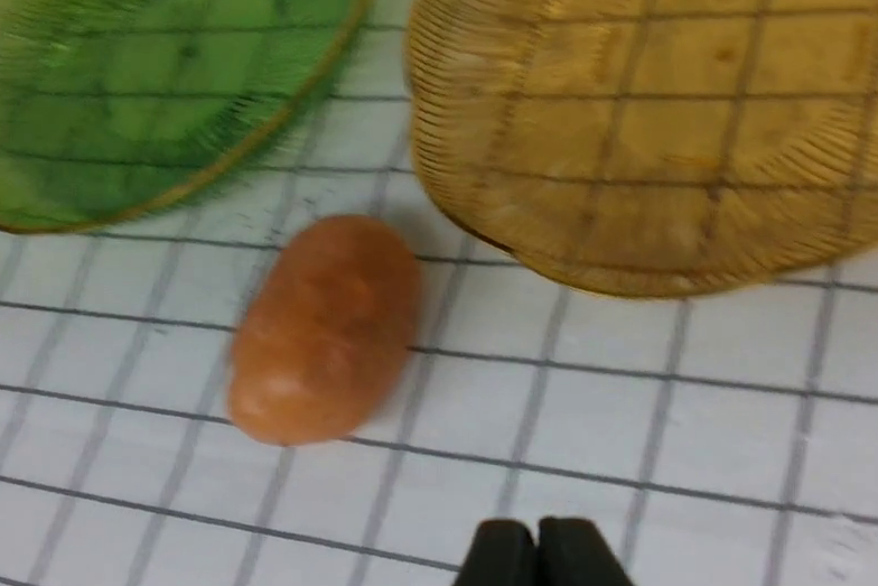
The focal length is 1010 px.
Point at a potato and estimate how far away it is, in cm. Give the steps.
Position in the image: (328, 325)
Edge pixels: (268, 443), (390, 228)
Size in pixels = √((390 − 268)² + (443 − 228)²) = 247 px
Physical size ≈ 9.2 cm
Distance = focal length × physical size / size in pixels = 1010 × 9.2 / 247 = 37.6 cm
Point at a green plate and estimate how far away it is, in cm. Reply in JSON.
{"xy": [159, 25], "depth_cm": 53.5}
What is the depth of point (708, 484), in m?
0.342
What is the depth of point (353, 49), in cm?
48.0
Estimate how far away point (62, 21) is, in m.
0.562
